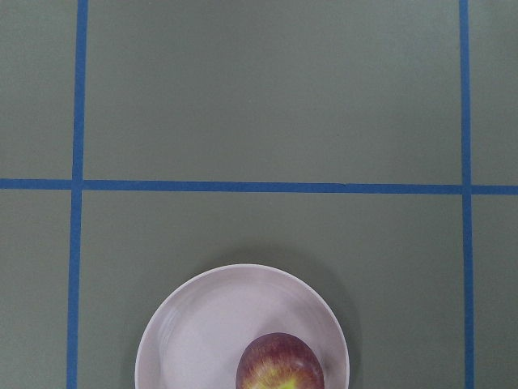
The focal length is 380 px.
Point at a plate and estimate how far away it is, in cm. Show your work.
Position in the image: (198, 332)
Opposite edges: (147, 326), (339, 326)
Apparent size = 339 − 147 = 192 px
Real size ≈ 18.0 cm
Depth = focal length × real size / apparent size = 380 × 18.0 / 192 = 35.6 cm
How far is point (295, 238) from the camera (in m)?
0.386
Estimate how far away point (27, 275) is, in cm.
36.6
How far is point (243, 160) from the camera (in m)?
0.385
